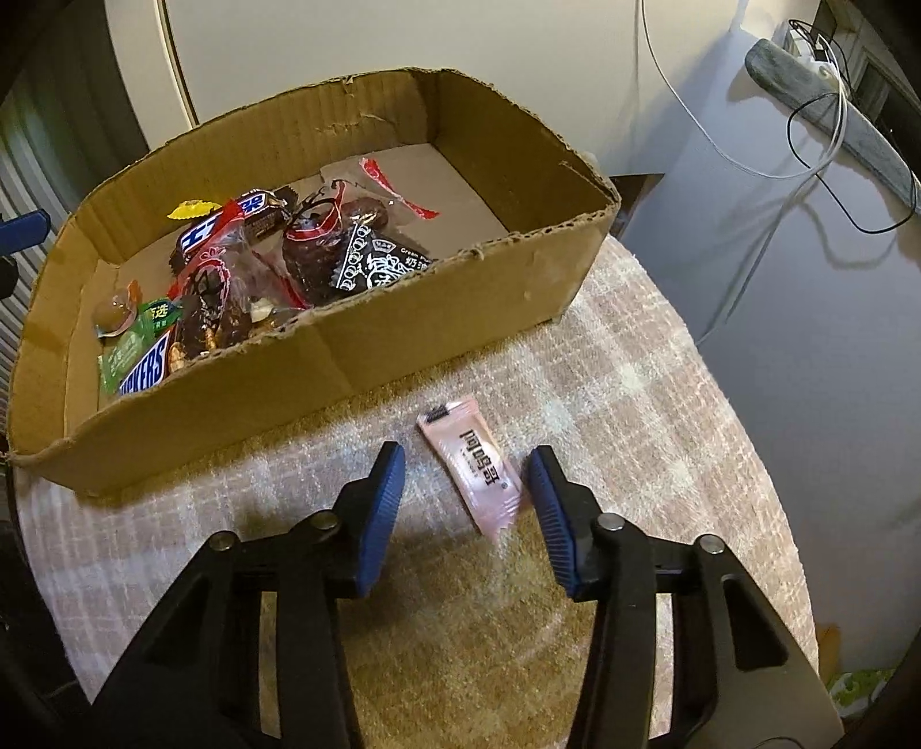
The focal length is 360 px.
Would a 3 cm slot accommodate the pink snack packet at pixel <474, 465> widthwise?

Yes

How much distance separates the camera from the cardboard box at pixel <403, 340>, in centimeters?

10.3 cm

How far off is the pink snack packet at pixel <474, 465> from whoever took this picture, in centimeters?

12.0 cm

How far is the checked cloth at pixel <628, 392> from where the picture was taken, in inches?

5.5 in

